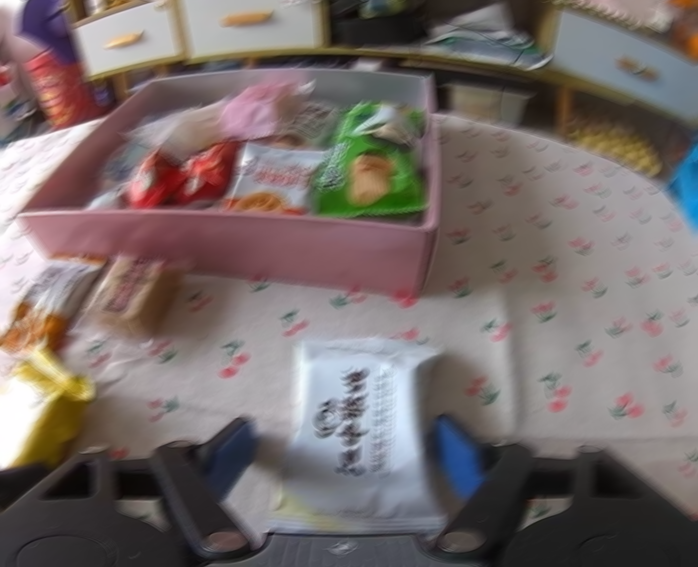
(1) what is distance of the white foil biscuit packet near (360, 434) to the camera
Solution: The depth at the white foil biscuit packet near (360, 434) is 4.9 in.
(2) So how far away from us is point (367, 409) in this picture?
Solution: Point (367, 409) lies at roughly 5.1 in from the camera.
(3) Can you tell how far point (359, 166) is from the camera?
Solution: Along the camera's viewing axis, point (359, 166) is 8.1 in out.
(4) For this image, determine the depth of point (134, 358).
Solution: In camera coordinates, point (134, 358) has a depth of 7.0 in.
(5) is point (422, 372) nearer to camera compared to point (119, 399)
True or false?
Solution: True.
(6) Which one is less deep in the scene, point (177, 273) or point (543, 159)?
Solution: Point (177, 273) and point (543, 159) differ in depth, and the closer of them is point (177, 273).
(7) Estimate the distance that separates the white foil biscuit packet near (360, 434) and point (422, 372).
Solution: The straight-line distance between the white foil biscuit packet near (360, 434) and point (422, 372) is 1.3 in.
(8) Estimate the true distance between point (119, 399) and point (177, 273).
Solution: distance from point (119, 399) to point (177, 273) is roughly 2.9 in
